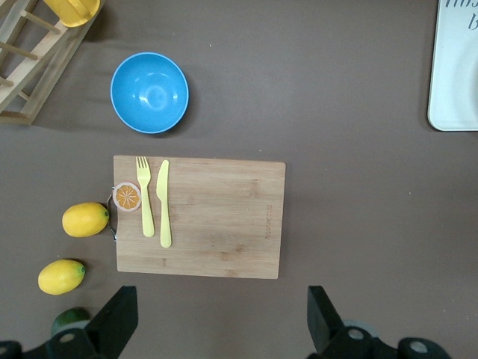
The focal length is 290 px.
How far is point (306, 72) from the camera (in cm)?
53.5
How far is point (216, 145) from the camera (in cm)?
55.8
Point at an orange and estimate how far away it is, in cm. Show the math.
Position in the image: (127, 194)
Edges: (126, 182), (126, 211)
Apparent size = 211 - 182 = 29 px
Real size ~ 5.6 cm
Depth = focal length * real size / apparent size = 290 * 5.6 / 29 = 56.0 cm
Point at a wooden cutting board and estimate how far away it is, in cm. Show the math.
Position in the image: (226, 202)
Edges: (118, 212), (281, 221)
Apparent size = sqrt((281 - 118)**2 + (221 - 212)**2) = 163 px
Real size ~ 32.0 cm
Depth = focal length * real size / apparent size = 290 * 32.0 / 163 = 56.9 cm
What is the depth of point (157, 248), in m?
0.580
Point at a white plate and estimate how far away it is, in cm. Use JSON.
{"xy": [453, 85], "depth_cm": 53.5}
